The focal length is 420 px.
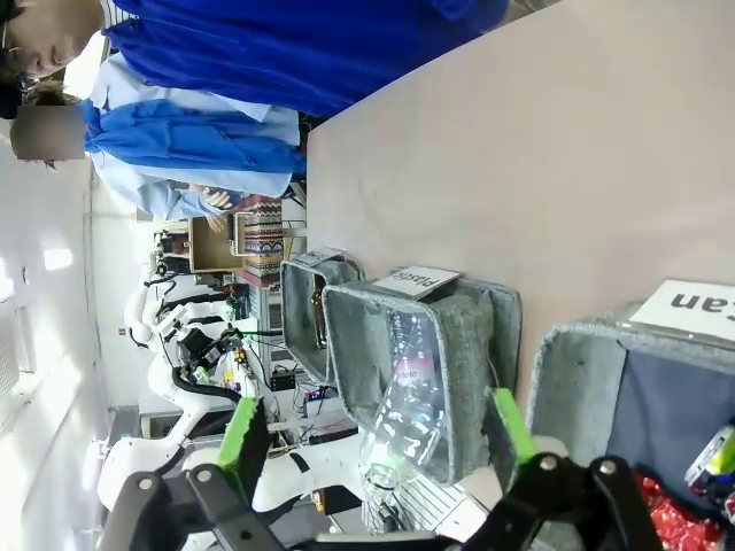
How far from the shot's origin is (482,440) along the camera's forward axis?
16.55 inches

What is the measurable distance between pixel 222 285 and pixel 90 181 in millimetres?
3606

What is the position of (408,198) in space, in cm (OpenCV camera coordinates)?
(6.1, -12.8, 61.4)

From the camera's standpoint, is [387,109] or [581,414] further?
[387,109]

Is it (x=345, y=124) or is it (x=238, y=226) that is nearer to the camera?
(x=345, y=124)

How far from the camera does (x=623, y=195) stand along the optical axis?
305 mm

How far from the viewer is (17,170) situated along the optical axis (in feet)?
7.748

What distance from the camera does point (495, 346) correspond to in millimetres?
445

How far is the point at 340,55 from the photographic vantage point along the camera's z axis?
601mm

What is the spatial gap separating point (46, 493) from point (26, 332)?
4.172 ft

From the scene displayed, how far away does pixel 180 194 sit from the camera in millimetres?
1223

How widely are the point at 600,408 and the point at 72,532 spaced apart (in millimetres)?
3905

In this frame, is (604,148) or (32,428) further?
(32,428)

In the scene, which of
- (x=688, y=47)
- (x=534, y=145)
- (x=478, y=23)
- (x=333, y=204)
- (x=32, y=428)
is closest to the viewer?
(x=688, y=47)

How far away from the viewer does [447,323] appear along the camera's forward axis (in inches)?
15.22

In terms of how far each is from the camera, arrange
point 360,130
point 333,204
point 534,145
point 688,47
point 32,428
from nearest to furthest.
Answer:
point 688,47, point 534,145, point 360,130, point 333,204, point 32,428

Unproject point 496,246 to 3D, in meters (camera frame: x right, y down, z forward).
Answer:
(0.148, -0.042, 0.457)

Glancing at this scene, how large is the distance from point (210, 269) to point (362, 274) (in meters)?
1.789

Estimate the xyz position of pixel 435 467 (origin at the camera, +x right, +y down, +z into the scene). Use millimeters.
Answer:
(82, 223, 461)

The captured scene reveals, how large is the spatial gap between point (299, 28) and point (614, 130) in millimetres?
474

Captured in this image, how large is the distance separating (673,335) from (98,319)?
5.600 meters

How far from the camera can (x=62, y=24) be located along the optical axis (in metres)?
0.396

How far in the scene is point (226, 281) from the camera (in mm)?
2709
